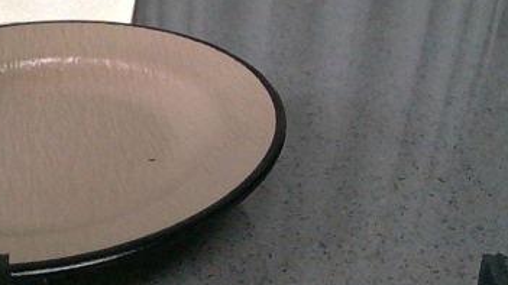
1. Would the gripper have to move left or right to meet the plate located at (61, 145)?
Left.
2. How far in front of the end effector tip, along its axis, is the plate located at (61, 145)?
Approx. 7 in.
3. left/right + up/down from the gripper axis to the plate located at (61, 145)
Left by 3 in, then down by 3 in.
